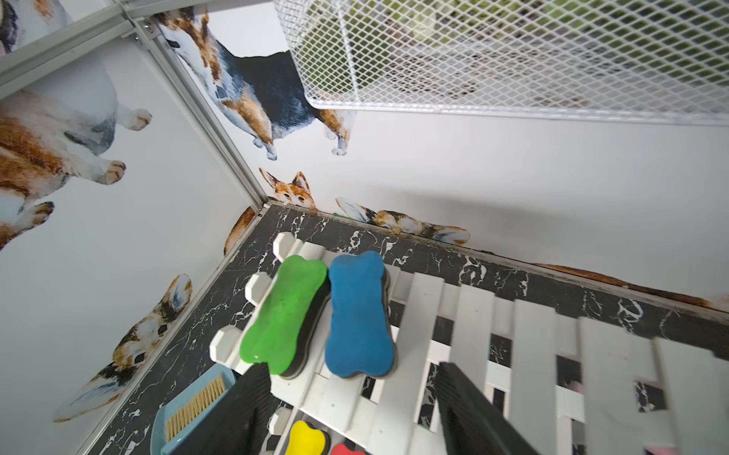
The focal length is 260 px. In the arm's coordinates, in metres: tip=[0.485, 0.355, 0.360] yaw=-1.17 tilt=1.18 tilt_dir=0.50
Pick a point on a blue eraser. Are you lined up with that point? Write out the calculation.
Blue eraser: at (360, 346)
Spot straight below the gripper: (380, 405)
Error right in the image ≈ -0.006 m
Error up in the image ≈ 0.022 m
Image right, in the arm's axes = (cos(yaw), sin(yaw)) = (cos(-1.17), sin(-1.17)) = (0.390, -0.921)
Image up, in the arm's axes = (-sin(yaw), cos(yaw)) = (0.921, 0.390)
Move = error right · image right + error up · image up = -0.006 · (0.390, -0.921) + 0.022 · (0.921, 0.390) = (0.018, 0.014) m
New position = tip + move = (0.485, 0.355) + (0.018, 0.014) = (0.503, 0.369) m
Length of the move = √(0.018² + 0.014²) = 0.023 m
Lined up (within 0.02 m)? 0.023 ≥ 0.02, so no
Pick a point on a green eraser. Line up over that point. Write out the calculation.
Green eraser: at (277, 338)
Spot straight below the gripper: (380, 405)
Error right in the image ≈ -0.058 m
Error up in the image ≈ 0.030 m
Image right, in the arm's axes = (cos(yaw), sin(yaw)) = (cos(-1.17), sin(-1.17)) = (0.390, -0.921)
Image up, in the arm's axes = (-sin(yaw), cos(yaw)) = (0.921, 0.390)
Move = error right · image right + error up · image up = -0.058 · (0.390, -0.921) + 0.030 · (0.921, 0.390) = (0.005, 0.065) m
New position = tip + move = (0.485, 0.355) + (0.005, 0.065) = (0.490, 0.420) m
Length of the move = √(0.005² + 0.065²) = 0.065 m
Lined up already (within 0.02 m)? 0.065 ≥ 0.02, so no
